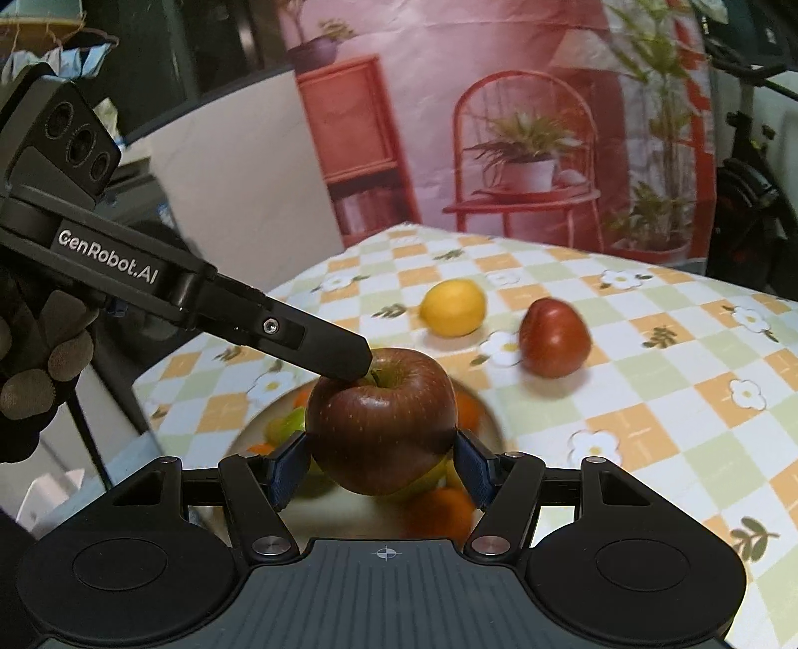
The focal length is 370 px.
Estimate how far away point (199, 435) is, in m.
0.32
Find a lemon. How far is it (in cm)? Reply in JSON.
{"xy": [453, 307], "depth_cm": 33.3}
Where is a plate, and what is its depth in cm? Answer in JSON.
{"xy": [339, 512], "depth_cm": 22.0}
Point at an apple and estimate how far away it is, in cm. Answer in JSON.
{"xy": [378, 431], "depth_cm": 11.8}
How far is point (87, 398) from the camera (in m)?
0.77
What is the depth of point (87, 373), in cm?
78.5
